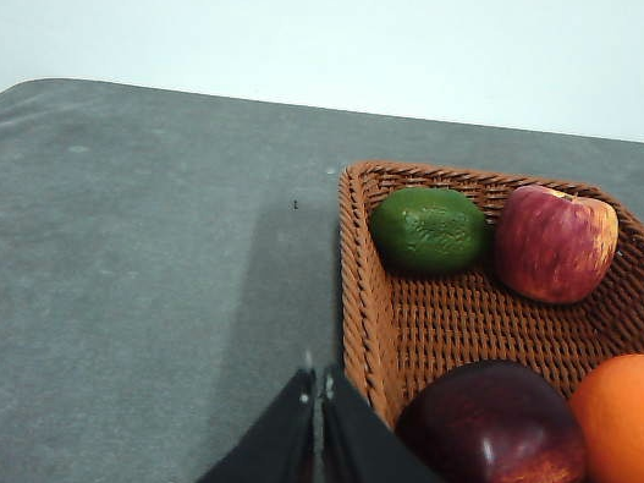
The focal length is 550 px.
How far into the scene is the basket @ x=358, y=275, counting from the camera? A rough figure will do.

0.28m

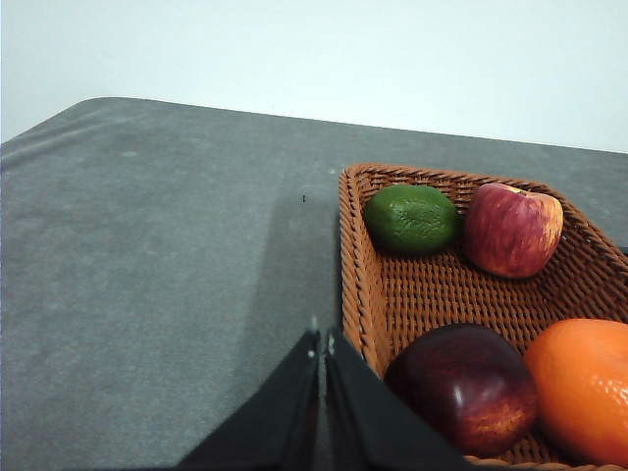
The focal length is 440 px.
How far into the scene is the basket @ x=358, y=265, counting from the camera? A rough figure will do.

0.27m

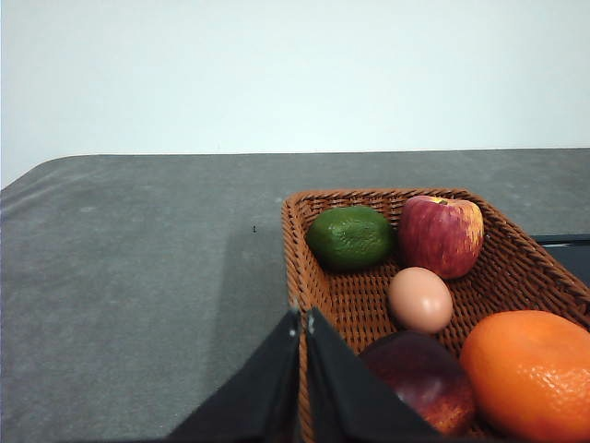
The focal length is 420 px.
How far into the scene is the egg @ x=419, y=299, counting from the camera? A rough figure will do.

0.30m

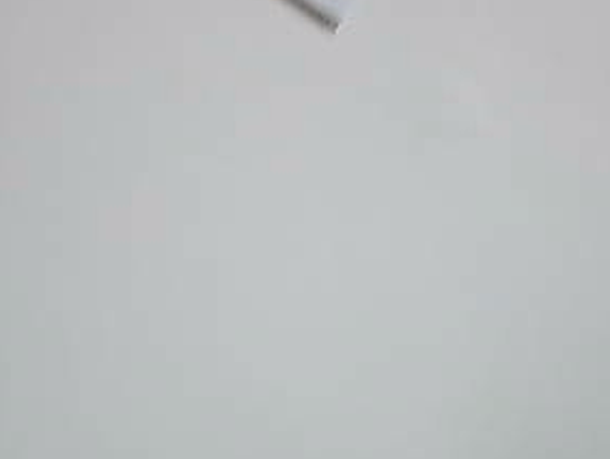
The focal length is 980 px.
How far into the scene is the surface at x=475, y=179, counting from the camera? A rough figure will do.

0.80m

